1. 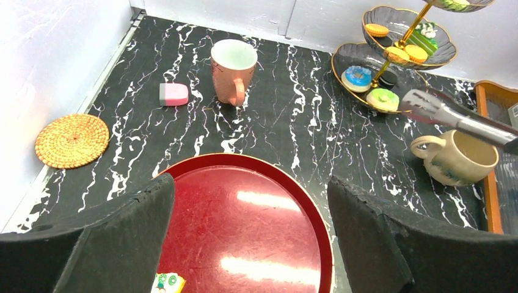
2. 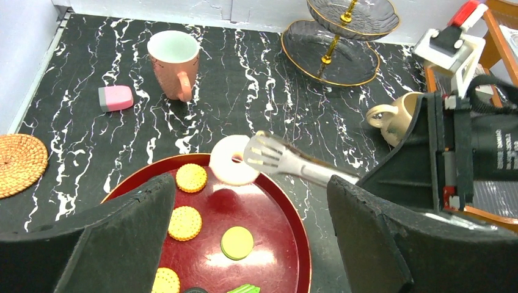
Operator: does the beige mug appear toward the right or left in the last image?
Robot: left
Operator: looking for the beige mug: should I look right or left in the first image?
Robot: right
